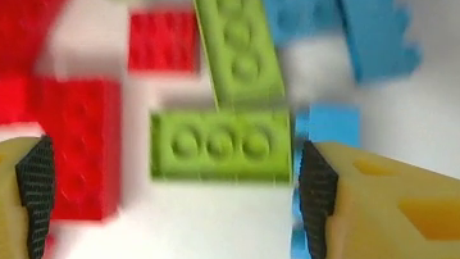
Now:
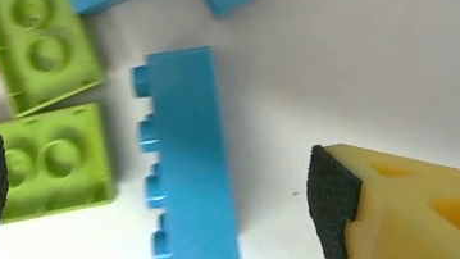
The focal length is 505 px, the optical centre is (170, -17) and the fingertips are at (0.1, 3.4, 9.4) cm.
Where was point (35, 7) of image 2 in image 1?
[240, 32]
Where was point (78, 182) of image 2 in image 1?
[262, 168]
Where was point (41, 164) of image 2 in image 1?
[239, 147]
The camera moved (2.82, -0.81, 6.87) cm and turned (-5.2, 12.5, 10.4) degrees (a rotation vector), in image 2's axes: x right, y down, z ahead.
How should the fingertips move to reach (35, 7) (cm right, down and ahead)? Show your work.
Match in image 1: (240, 32)
Lens distortion: small
With the camera's turn undone = (240, 32) rotated by (5.2, -12.5, -10.4) degrees = (133, -17)
Shift in x = 133 - 35 = 98 px
Pixels from centre = 133 - 170 = -37 px
Depth = (focal length · move right - pixels from centre · move ahead) / shift = (505 · 2.82 - (-37) · 6.87) / 98 = (1424.1 - (-254.19)) / 98 = 1678.29 / 98 = 17.1 cm
Right of the camera = (x - centre x) · depth / focal length = (35 - 170) · 17.1 / 505 = -4.6 cm
Down from the camera = (y - centre y) · depth / focal length = (7 - (-17)) · 17.1 / 505 = 0.8 cm
From the fingertips = (right, down, depth) - fingertips = (-4.6, 0.8, 17.1) - (0.1, 3.4, 9.4) = (-4.7, -2.6, 7.7) cm
If I closed now, would that point be between the fingertips? no
